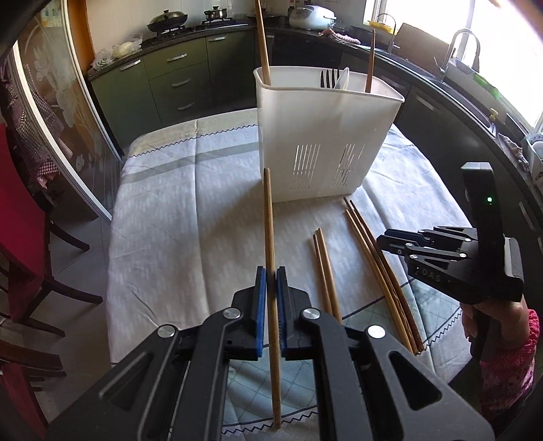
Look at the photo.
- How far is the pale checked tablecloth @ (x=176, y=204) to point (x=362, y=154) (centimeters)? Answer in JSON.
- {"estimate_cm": 24.8}
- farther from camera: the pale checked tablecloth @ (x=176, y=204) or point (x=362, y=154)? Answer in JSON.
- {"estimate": "pale checked tablecloth @ (x=176, y=204)"}
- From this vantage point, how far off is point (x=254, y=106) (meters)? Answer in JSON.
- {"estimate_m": 1.684}
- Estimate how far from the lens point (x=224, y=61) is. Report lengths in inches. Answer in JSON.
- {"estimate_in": 49.5}
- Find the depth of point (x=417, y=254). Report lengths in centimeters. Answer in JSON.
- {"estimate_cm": 16.2}
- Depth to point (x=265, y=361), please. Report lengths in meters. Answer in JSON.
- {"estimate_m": 0.176}
